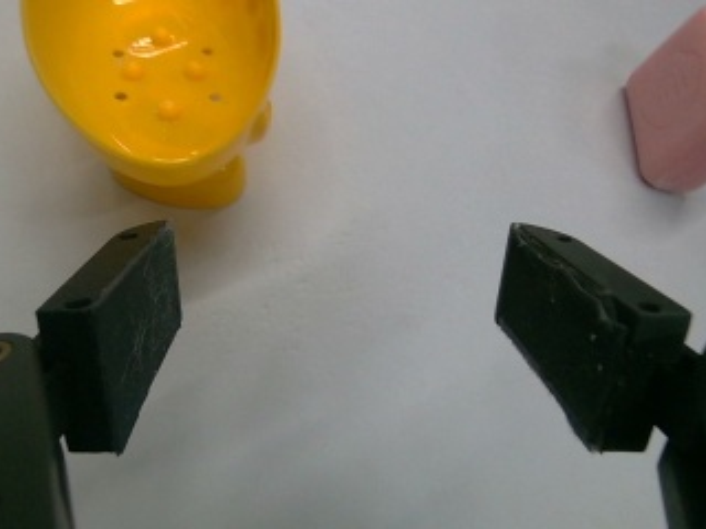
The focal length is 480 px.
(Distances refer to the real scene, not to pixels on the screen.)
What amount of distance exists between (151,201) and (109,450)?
0.368 ft

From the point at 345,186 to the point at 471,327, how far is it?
0.07m

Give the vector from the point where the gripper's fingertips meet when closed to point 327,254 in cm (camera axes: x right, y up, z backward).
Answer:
(-0.4, -0.1, -7.0)

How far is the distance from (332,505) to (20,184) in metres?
0.15

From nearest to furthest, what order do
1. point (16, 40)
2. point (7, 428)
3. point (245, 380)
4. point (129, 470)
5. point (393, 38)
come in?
point (7, 428) → point (129, 470) → point (245, 380) → point (16, 40) → point (393, 38)

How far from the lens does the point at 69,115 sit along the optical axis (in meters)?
0.11

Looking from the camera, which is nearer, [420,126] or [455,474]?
[455,474]

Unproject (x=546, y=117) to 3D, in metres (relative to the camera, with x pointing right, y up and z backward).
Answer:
(0.097, 0.074, -0.251)

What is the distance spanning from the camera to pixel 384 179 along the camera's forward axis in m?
0.20

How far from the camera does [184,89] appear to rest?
16.2 cm

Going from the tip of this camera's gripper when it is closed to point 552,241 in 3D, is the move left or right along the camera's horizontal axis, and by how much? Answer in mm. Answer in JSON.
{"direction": "right", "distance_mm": 45}

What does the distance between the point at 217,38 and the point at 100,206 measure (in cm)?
7.5

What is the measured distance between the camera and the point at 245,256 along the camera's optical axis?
0.551 feet

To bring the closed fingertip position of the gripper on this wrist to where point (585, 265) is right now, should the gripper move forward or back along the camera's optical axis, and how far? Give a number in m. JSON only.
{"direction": "back", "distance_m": 0.018}

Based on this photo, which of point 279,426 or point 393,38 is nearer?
point 279,426

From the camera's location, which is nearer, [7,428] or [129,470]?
[7,428]

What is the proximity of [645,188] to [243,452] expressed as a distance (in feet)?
0.74

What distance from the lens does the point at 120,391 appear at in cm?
7.7

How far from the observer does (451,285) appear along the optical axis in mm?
187

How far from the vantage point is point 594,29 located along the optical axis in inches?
11.85

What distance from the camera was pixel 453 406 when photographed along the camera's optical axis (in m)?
0.17

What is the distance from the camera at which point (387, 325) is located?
0.17m

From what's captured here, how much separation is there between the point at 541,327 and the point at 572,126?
7.51 inches

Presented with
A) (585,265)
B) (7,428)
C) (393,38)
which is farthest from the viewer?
(393,38)

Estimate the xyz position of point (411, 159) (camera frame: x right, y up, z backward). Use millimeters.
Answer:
(25, 46, -211)

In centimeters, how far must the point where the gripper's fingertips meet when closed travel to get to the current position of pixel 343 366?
6.6

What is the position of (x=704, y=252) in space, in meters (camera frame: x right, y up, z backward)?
(0.163, 0.006, -0.237)
